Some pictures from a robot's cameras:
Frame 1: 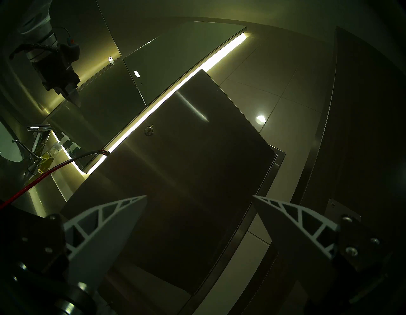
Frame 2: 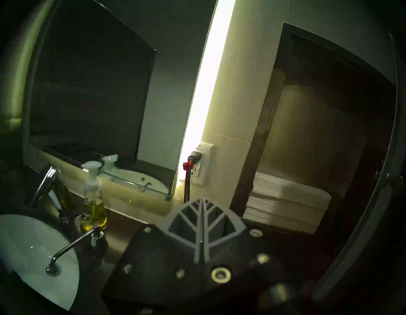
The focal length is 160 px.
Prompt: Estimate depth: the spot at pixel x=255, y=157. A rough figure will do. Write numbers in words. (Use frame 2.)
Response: three hundred seventy-nine millimetres

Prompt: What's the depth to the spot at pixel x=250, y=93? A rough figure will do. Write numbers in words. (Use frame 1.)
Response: seven hundred twenty-one millimetres

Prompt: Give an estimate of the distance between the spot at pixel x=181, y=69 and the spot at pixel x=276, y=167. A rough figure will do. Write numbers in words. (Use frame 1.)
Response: six hundred eighty-one millimetres

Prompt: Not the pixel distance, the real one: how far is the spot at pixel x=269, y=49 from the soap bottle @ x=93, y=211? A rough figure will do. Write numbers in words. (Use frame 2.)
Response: six hundred three millimetres

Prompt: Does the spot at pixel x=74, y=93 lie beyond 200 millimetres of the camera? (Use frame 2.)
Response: yes

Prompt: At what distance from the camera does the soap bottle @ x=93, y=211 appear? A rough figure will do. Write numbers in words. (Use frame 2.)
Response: three hundred eighty millimetres

